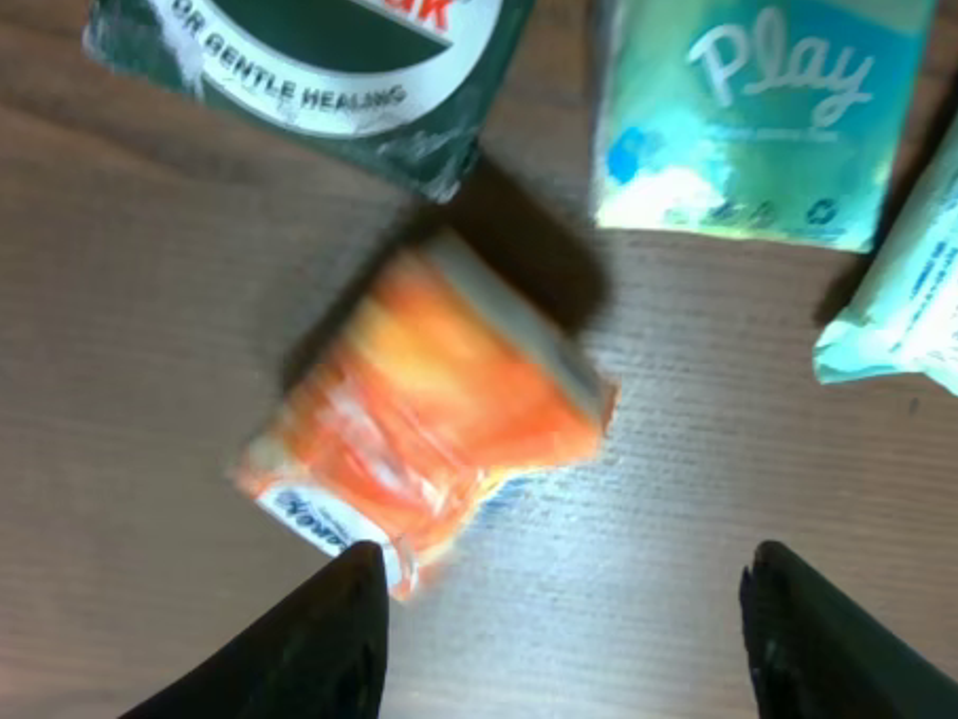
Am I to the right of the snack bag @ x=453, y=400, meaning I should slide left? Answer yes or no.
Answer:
Yes.
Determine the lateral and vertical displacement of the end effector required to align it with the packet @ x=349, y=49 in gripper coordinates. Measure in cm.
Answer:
Left 3.2 cm; up 6.6 cm.
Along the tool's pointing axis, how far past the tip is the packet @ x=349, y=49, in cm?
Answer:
4.6 cm.
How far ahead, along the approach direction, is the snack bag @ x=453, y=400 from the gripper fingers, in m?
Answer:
0.042 m.
